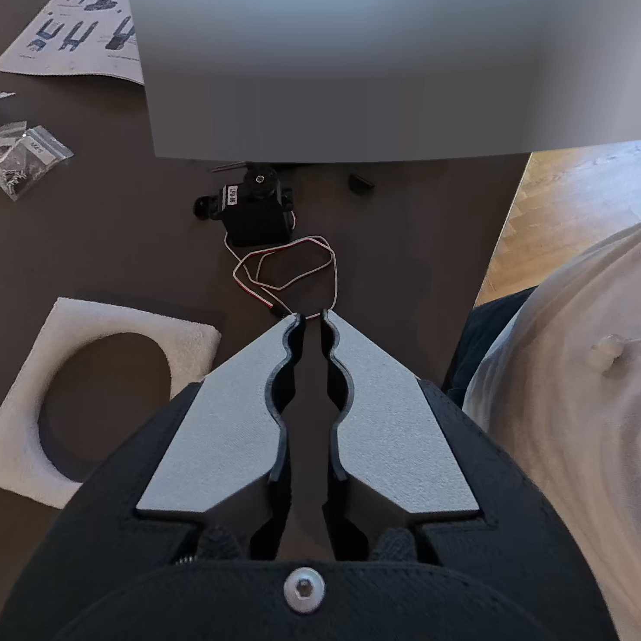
the camera and pixel (409, 483) less than 10 cm apart? (Y/N)
Y
How distant is pixel (508, 191) from pixel (7, 235)?
38.3 cm
Please give distance of pixel (409, 483) from pixel (432, 619).
2.4 cm
Quick sanity check: pixel (7, 235) more than 13 cm out from the camera? (Y/N)
Y
